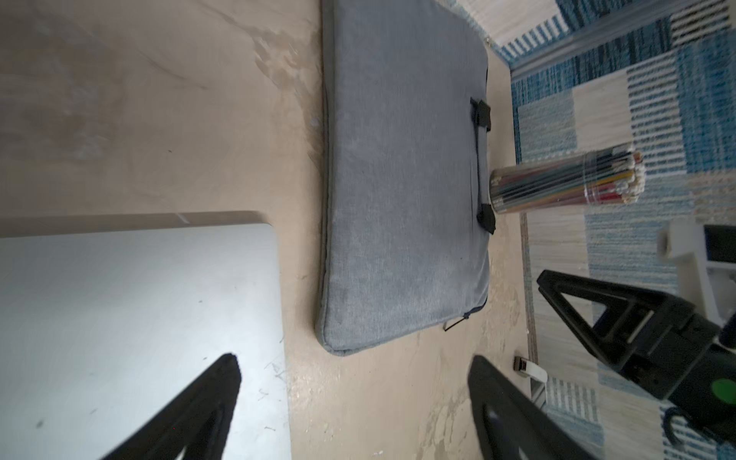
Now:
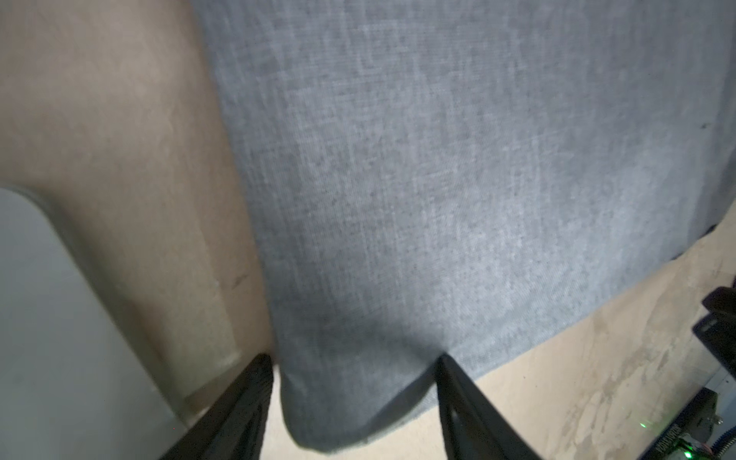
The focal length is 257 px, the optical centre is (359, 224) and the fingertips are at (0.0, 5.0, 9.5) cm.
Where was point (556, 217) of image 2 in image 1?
[413, 275]
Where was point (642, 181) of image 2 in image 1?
[442, 272]
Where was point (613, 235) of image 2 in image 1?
[434, 290]
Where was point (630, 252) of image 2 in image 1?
[443, 302]
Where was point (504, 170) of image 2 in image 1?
[398, 254]
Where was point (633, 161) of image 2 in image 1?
[437, 263]
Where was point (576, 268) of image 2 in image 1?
[422, 299]
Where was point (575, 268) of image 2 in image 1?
[421, 298]
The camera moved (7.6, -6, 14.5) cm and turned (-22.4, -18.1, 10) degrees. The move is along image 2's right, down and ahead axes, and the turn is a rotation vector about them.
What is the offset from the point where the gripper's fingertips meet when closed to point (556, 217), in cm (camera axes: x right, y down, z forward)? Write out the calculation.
Same point in image 1: (413, 275)
Lens distortion: small, but non-square pixels can throw off triangulation
Depth ≈ 8.8 cm
Right of the camera = (x - centre x) · depth / focal length = (556 - 359) · 8.8 / 257 = 6.7 cm
Down from the camera = (y - centre y) · depth / focal length = (217 - 224) · 8.8 / 257 = -0.2 cm
Offset = (right, down, depth) - fingertips = (6.7, -0.2, 8.8) - (0.0, 5.0, 9.5) = (6.7, -5.2, -0.7) cm
Would the fingertips close on that exact spot? no
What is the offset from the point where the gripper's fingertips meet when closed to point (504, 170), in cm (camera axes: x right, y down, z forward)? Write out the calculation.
Same point in image 1: (398, 254)
Lens distortion: small, but non-square pixels can throw off triangulation
Depth ≈ 7.5 cm
Right of the camera = (x - centre x) · depth / focal length = (504 - 359) · 7.5 / 257 = 4.2 cm
Down from the camera = (y - centre y) · depth / focal length = (170 - 224) · 7.5 / 257 = -1.6 cm
Offset = (right, down, depth) - fingertips = (4.2, -1.6, 7.5) - (0.0, 5.0, 9.5) = (4.2, -6.6, -2.0) cm
Would the fingertips close on that exact spot? no
